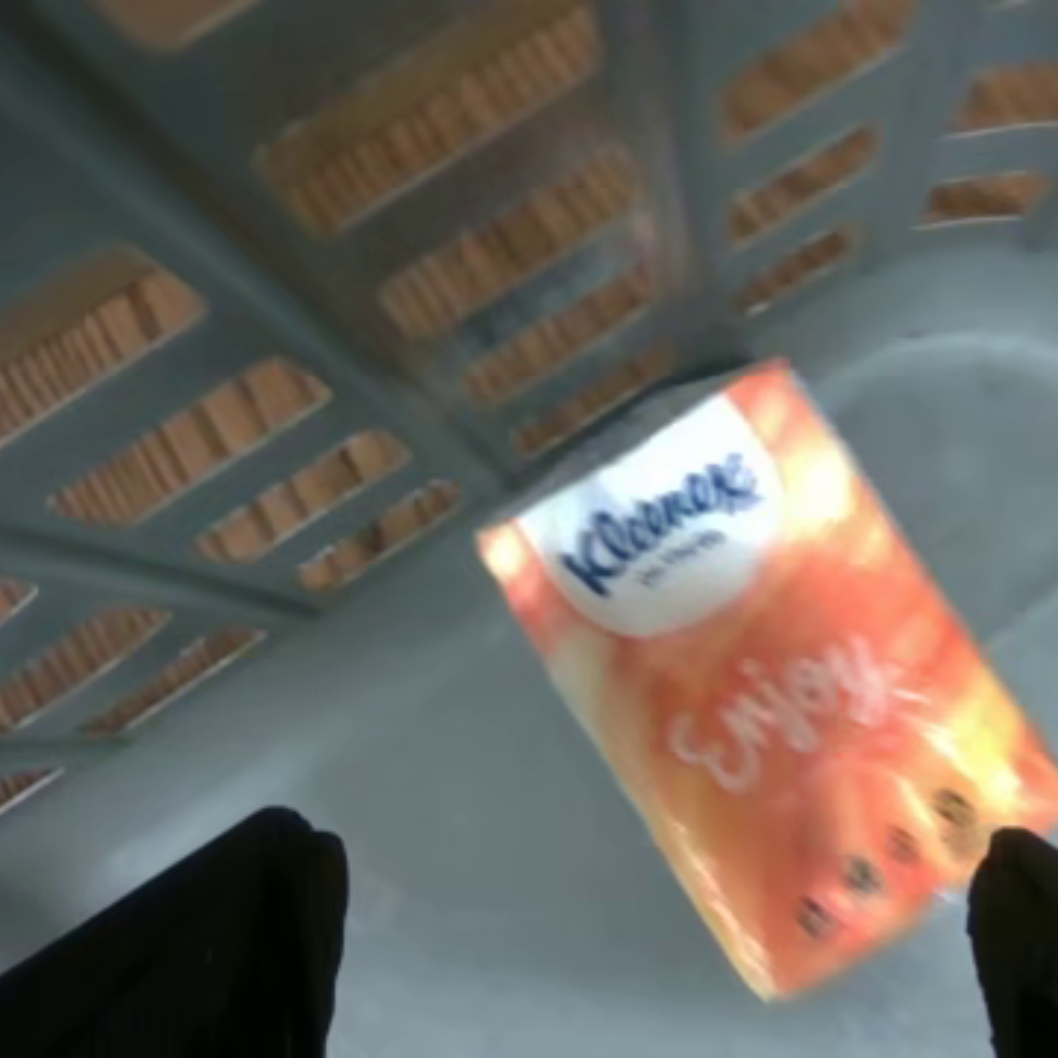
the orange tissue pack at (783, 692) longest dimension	76 millimetres
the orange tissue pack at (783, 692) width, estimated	49 millimetres
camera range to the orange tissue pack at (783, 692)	125 millimetres
